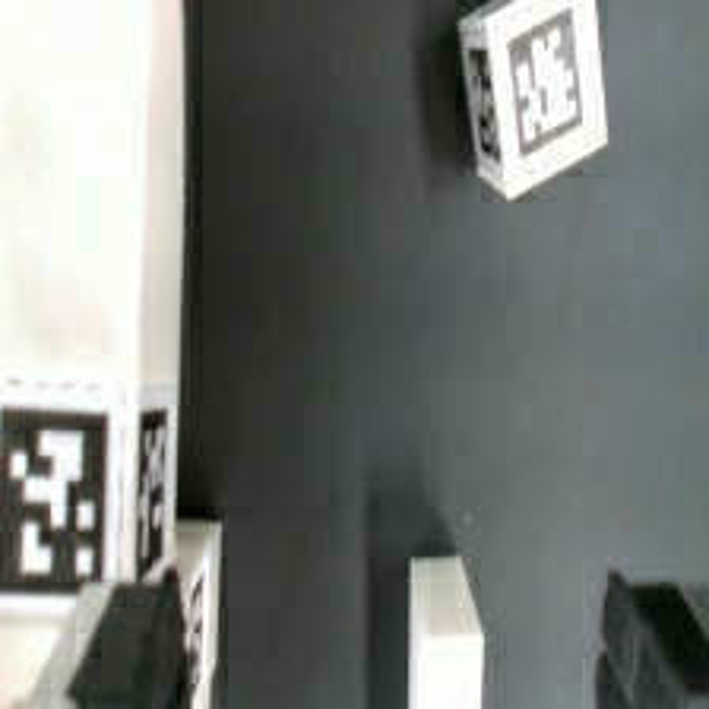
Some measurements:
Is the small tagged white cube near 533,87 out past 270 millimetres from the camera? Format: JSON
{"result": false}

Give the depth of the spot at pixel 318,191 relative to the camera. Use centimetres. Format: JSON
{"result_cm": 17.5}

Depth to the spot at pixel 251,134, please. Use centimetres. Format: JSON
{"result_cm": 17.0}

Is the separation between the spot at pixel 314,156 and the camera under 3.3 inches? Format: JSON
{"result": false}

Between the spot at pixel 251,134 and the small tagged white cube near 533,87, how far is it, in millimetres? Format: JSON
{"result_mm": 91}

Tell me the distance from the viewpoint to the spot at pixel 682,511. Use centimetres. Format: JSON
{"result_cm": 21.2}

